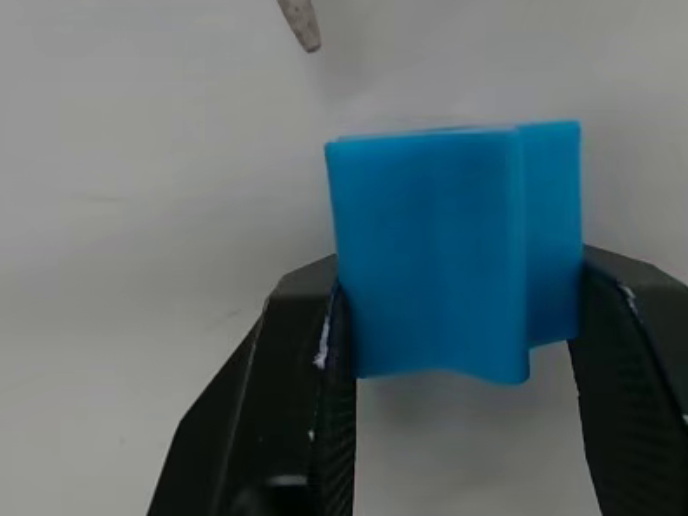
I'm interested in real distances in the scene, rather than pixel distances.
How far is the spot at pixel (x=497, y=508) away from the spot at pixel (x=190, y=165)? ~68 millimetres
What is the true 3D distance from the spot at pixel (x=384, y=214) to the spot at pixel (x=466, y=77)? ~33 millimetres
Please tell me the depth of the spot at pixel (x=466, y=77) as seen from the camera. ~104 millimetres
How much is the distance from the spot at pixel (x=263, y=344) to the spot at pixel (x=94, y=325)? ~50 millimetres
Which object has the greater depth, the spot at pixel (x=497, y=508) or the spot at pixel (x=190, y=165)? the spot at pixel (x=190, y=165)
